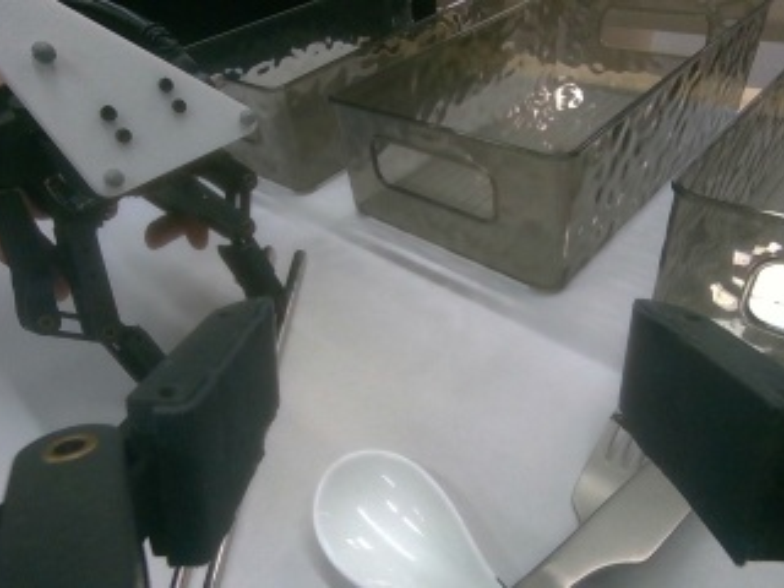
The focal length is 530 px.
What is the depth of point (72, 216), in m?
0.195
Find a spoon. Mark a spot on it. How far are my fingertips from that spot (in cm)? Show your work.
Where the fingertips would meet: pixel (443, 325), depth ≈ 11.2 cm
Spoon: pixel (395, 542), depth ≈ 18.5 cm
Forward = object depth − fingertip depth = 18.5 − 11.2 = 7.3 cm
Right of the fingertips ≈ -1.1 cm
Down from the fingertips ≈ 8.0 cm
Distance = √(forward² + right² + down²) = √(7.3² + (-1.1)² + 8.0²) = 10.9 cm
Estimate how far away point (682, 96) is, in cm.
28.7
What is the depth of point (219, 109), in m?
0.179
